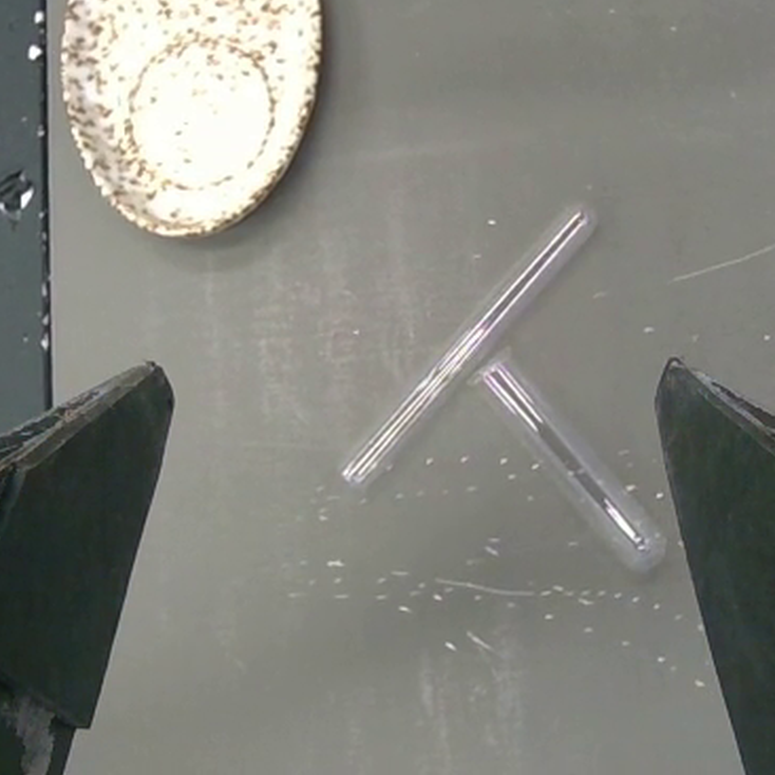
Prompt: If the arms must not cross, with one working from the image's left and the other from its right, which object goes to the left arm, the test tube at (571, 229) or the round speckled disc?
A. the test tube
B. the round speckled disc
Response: B

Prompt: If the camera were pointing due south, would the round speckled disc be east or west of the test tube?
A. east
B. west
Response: A

